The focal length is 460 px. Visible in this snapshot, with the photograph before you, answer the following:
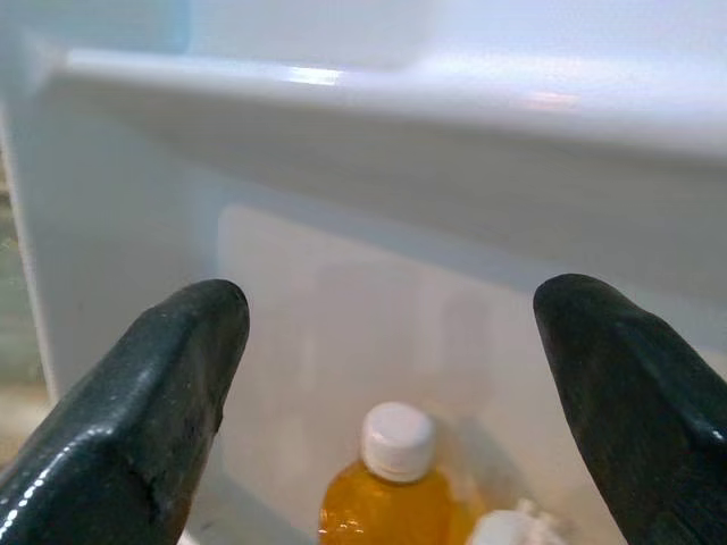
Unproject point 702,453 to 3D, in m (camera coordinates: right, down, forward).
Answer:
(0.042, 0.023, 0.057)

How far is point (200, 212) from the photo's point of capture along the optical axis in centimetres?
25.0

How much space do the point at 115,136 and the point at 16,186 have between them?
47 millimetres

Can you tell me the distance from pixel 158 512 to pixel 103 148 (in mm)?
196

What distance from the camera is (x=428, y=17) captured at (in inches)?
5.68

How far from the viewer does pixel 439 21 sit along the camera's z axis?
142 millimetres

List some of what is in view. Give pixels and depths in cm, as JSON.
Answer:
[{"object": "orange bottle", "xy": [392, 483], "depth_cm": 18.1}]

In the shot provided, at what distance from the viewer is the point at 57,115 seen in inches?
7.70

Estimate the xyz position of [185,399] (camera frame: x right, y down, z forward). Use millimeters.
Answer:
(-25, 19, 66)

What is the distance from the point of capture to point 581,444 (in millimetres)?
82

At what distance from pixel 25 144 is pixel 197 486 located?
0.192 meters

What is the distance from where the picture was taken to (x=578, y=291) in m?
0.087

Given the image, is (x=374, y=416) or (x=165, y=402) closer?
(x=165, y=402)

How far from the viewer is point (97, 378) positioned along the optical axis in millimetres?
62

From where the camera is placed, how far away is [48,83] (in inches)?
7.44

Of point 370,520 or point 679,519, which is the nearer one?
point 679,519

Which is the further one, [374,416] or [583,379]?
[374,416]
